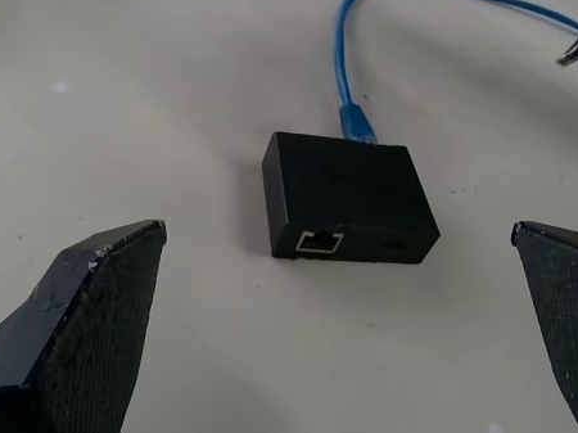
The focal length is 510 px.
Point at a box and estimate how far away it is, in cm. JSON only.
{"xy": [347, 197], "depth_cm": 16.9}
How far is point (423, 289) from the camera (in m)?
0.174
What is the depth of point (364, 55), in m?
0.257
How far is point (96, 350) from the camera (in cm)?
7.0
